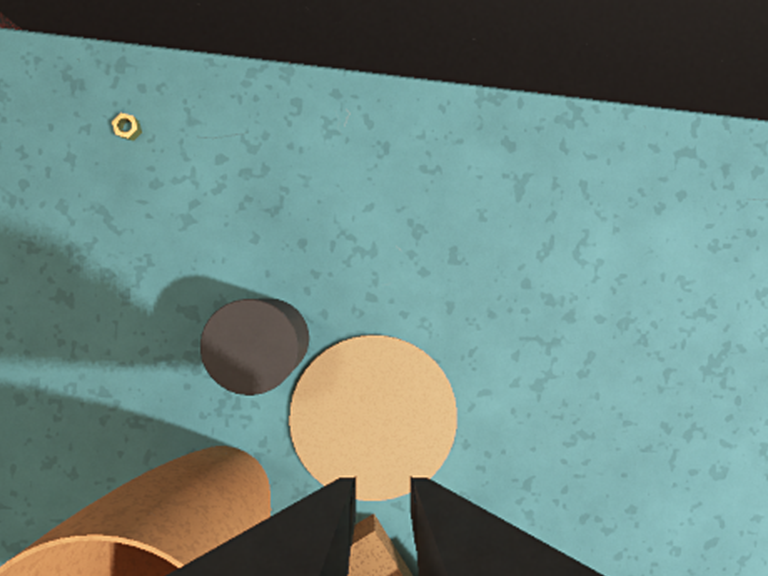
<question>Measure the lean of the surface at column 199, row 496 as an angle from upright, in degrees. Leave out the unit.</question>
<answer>4</answer>
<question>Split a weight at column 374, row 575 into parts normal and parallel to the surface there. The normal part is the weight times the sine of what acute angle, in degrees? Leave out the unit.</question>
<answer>90</answer>
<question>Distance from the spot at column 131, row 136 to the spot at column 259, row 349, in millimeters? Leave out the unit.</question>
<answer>154</answer>
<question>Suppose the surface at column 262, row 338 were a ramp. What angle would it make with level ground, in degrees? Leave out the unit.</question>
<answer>0</answer>
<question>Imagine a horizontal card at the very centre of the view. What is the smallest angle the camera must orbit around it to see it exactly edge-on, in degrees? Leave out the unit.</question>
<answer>87</answer>
